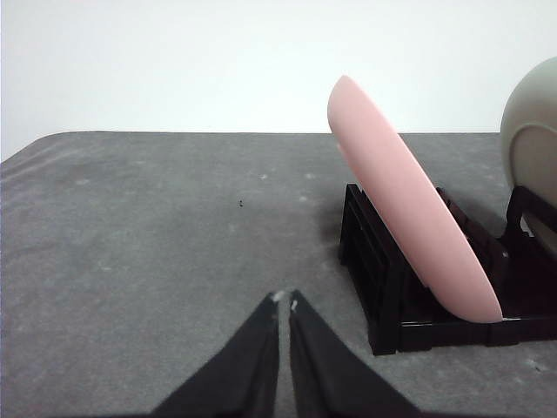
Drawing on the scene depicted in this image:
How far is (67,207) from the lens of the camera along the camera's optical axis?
456 millimetres

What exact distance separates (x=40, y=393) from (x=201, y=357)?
0.099 meters

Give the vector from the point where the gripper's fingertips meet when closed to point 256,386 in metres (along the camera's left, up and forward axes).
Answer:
(0.007, -0.006, -0.043)

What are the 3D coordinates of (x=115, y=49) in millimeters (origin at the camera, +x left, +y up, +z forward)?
(281, 266, 658)

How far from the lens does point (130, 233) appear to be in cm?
41.1

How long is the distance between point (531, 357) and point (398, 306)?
108 mm

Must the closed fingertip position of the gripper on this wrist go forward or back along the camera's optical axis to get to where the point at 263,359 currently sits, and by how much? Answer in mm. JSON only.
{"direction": "back", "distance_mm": 37}

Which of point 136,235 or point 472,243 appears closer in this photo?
point 472,243

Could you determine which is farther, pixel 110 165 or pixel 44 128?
pixel 44 128

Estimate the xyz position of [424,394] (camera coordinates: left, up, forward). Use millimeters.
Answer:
(-88, -118, 252)

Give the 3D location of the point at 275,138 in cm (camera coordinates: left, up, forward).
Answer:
(1.7, 12.6, 69.6)

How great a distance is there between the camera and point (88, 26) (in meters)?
0.641

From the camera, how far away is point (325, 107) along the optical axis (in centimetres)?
71.9

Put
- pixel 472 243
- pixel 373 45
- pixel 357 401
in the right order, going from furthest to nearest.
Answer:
pixel 373 45 > pixel 472 243 > pixel 357 401

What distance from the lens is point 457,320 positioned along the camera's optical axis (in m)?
0.282

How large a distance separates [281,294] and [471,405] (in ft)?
0.507

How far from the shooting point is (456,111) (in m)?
0.734

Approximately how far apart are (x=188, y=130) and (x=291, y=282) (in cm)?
46.9

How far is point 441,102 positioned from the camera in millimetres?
725

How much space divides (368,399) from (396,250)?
19.4 cm

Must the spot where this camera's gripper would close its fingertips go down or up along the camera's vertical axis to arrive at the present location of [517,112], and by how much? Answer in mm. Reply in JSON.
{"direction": "up", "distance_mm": 105}

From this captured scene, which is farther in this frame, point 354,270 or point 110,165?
point 110,165

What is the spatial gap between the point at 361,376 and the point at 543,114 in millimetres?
277

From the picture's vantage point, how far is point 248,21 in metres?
0.648

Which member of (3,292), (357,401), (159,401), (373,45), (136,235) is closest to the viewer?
(357,401)

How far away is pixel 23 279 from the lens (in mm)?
341

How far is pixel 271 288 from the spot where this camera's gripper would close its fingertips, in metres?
0.219
